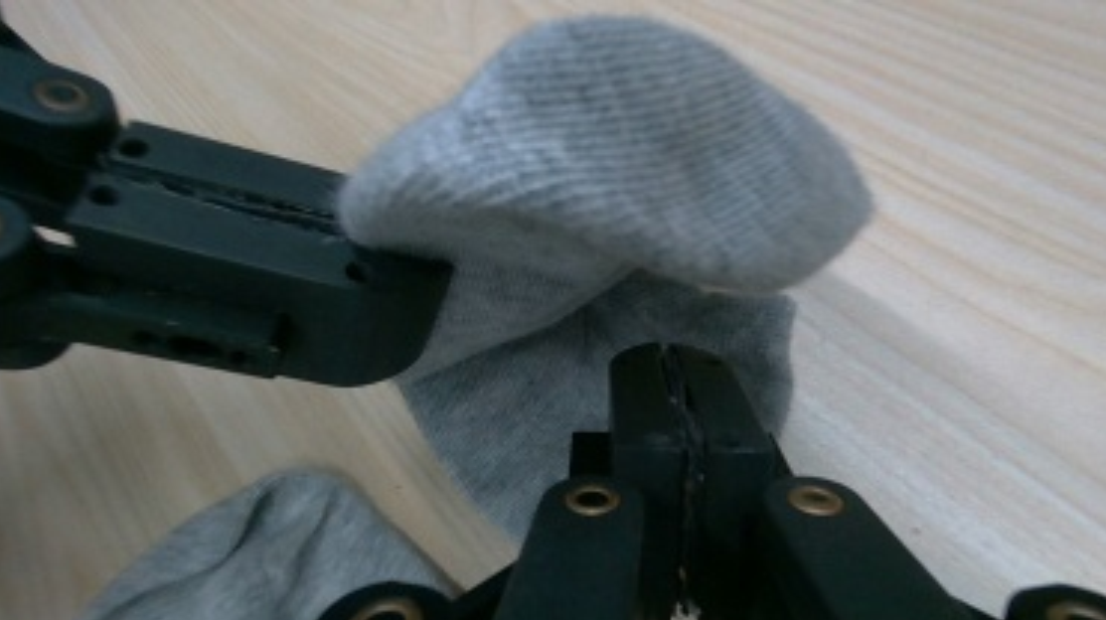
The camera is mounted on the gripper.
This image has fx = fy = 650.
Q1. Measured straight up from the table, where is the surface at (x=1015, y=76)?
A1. 0.000 metres.

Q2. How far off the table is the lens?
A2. 0.128 metres.

